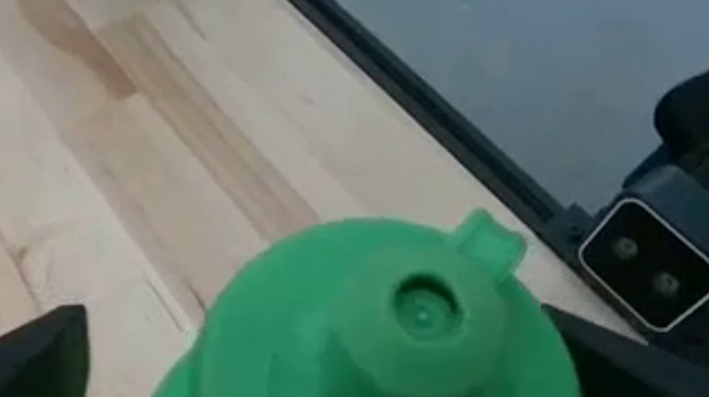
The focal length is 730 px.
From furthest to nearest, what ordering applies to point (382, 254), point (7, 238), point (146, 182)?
point (146, 182)
point (7, 238)
point (382, 254)

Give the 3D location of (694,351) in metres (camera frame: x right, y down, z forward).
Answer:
(0.124, 0.057, 0.291)

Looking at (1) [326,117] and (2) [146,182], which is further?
(1) [326,117]

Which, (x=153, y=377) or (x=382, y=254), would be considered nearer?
(x=382, y=254)

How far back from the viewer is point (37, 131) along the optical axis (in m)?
0.311

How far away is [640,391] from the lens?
85mm

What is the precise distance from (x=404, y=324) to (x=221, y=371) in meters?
0.025

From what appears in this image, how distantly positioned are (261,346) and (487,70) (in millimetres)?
1492

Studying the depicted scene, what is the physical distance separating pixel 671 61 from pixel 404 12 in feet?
1.816

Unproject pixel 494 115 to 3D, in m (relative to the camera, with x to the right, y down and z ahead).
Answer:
(0.261, -0.160, 1.460)

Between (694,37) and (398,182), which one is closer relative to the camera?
(398,182)

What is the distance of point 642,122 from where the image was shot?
1.496 meters

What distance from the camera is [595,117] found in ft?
4.884

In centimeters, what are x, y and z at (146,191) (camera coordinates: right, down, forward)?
(-8.9, -0.3, 30.1)

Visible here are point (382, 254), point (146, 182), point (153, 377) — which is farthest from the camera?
point (146, 182)

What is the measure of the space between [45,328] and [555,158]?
1.389 m

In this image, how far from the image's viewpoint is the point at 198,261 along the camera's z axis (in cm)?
28.7

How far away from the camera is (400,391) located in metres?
0.068

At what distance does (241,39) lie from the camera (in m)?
0.359

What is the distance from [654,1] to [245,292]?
1806 mm

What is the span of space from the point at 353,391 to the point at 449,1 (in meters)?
1.632

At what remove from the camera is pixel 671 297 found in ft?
0.905

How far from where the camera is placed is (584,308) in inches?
11.92
